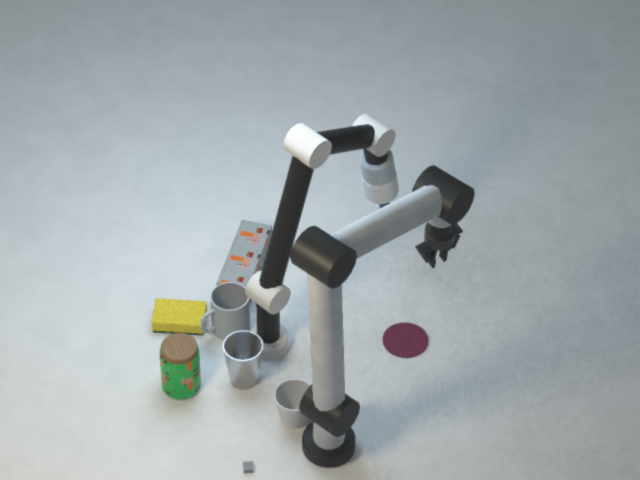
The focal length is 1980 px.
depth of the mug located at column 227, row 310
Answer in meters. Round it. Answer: 4.3 m.
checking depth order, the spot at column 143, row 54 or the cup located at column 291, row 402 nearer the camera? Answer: The cup located at column 291, row 402.
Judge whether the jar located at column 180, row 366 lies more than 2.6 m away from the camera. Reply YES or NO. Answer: YES.
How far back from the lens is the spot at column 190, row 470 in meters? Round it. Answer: 4.1 m.
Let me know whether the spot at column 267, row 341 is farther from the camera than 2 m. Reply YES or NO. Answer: YES.
